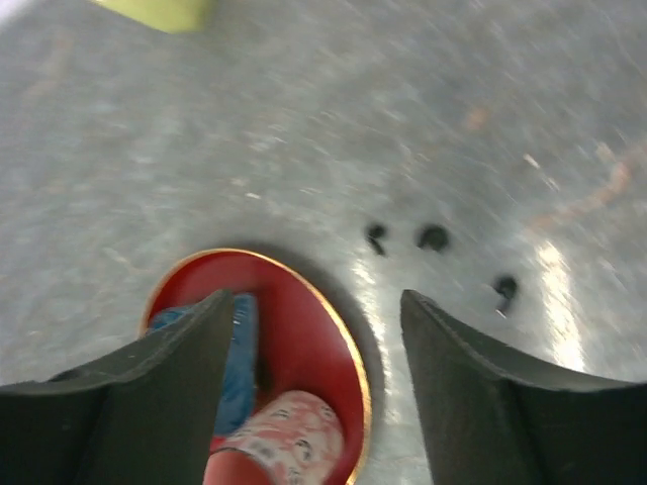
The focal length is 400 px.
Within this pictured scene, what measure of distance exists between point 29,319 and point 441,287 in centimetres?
65.1

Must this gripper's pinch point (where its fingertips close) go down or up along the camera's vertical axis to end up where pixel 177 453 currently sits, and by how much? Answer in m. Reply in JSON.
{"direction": "down", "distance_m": 0.027}

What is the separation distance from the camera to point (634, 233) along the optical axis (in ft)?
0.940

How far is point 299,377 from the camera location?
415mm

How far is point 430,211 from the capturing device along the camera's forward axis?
34.8cm

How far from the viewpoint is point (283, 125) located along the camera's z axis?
1.327ft

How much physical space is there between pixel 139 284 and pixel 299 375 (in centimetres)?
25.4

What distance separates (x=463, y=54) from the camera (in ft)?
1.071

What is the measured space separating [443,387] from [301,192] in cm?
32.1

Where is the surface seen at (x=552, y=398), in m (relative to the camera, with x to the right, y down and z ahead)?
(0.031, 0.021, 0.052)

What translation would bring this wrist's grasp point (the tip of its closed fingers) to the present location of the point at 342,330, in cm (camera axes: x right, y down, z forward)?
(2.1, 6.0, 21.7)

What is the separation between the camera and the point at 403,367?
1.214 ft

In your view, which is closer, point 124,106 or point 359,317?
point 359,317

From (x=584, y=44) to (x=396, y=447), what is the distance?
37.6 cm

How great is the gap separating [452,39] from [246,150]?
226mm

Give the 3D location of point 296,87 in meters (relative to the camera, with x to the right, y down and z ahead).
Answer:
(-0.025, -0.156, 0.395)

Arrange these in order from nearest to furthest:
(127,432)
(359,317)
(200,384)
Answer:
(127,432) → (200,384) → (359,317)

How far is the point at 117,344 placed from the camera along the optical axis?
1.787 ft

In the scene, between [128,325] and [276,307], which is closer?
[276,307]

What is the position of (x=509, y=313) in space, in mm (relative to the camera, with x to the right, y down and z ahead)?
(156, 59, 327)

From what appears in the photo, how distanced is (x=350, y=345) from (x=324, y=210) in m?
0.132

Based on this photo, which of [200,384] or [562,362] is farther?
[562,362]

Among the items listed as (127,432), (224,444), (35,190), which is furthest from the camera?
(35,190)

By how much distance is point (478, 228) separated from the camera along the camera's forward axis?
0.332 meters

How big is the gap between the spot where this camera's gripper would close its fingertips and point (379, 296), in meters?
0.235

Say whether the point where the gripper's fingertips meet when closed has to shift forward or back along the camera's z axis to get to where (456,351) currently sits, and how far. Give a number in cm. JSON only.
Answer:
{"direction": "back", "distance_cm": 6.1}

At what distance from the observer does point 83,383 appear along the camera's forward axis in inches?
2.60
